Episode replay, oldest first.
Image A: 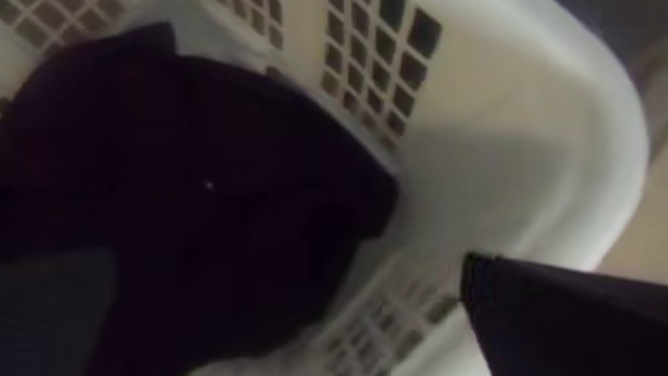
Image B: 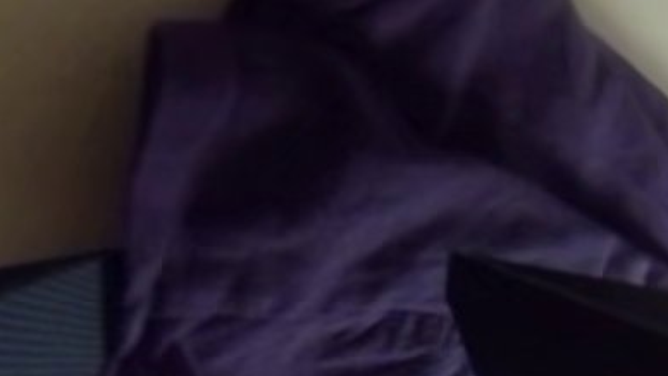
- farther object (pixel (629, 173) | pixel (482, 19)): Pixel (629, 173).
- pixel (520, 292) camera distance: 8.4 cm.
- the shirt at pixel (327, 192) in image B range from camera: 14.9 cm.
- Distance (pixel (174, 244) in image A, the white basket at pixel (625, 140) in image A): 30.4 cm.
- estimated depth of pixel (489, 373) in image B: 9.4 cm.
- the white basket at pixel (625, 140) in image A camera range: 20.2 cm.
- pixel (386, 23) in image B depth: 15.0 cm.
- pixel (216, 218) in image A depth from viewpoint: 40.8 cm.
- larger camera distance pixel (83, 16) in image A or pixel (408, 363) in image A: Pixel (83, 16) in image A.
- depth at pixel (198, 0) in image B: 13.8 cm.
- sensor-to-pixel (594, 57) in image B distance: 20.8 cm.
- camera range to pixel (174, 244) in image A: 40.5 cm.
